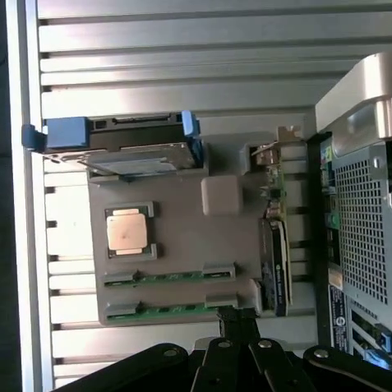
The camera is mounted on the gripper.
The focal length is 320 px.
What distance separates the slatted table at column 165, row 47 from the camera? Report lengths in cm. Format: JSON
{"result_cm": 39}
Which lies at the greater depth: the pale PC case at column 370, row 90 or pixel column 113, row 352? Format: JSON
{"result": "pixel column 113, row 352"}
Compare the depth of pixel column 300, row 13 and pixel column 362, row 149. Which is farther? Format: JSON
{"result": "pixel column 300, row 13"}
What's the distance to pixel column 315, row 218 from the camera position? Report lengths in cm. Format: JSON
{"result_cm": 36}
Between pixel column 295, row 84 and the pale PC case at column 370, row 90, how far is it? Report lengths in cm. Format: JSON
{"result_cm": 18}
